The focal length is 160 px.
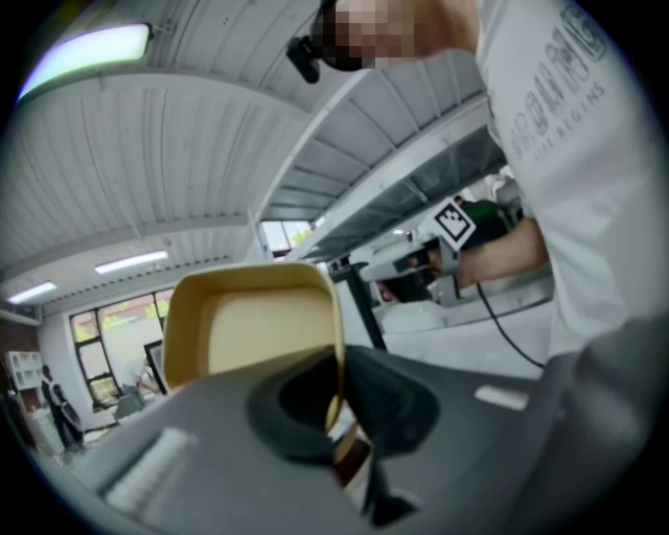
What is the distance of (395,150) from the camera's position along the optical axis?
2.774 feet

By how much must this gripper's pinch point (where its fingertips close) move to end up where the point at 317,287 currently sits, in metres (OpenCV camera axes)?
(-0.025, -0.035, 0.030)

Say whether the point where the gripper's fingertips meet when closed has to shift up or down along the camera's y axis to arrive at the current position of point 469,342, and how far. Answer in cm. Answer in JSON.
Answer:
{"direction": "down", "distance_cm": 33.1}

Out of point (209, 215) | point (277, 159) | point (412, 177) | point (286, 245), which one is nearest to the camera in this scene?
point (412, 177)

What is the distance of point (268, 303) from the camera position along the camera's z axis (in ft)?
0.462

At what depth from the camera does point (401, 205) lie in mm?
701

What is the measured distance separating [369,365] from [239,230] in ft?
10.808

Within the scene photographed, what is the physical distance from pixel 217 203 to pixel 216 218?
30.0 cm

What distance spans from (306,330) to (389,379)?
0.085 m

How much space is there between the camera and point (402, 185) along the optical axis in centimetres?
48.5

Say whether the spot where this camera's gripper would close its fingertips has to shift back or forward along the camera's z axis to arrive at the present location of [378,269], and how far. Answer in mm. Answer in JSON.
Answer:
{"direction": "forward", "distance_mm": 116}

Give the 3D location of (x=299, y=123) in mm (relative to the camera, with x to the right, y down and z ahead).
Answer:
(-376, -1479, 1272)

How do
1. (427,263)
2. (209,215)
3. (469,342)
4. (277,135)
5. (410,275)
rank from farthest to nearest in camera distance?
1. (209,215)
2. (277,135)
3. (469,342)
4. (410,275)
5. (427,263)

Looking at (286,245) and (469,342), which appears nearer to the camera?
(469,342)

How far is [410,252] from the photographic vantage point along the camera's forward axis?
211mm

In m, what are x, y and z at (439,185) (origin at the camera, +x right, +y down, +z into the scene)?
(0.456, -0.361, 0.577)

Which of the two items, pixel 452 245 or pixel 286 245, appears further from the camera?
pixel 286 245

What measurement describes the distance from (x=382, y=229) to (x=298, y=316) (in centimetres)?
97.2

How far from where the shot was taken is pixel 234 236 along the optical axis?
2884 mm

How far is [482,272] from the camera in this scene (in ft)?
0.648

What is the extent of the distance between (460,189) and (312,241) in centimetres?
77.8

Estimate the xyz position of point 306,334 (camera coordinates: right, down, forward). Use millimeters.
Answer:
(-25, 59, 129)

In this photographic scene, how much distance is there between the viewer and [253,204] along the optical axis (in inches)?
87.59

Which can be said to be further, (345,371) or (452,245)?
(452,245)

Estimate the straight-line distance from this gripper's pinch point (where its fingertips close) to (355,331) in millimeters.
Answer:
432

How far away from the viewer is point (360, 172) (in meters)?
1.002

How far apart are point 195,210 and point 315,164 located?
2091 millimetres
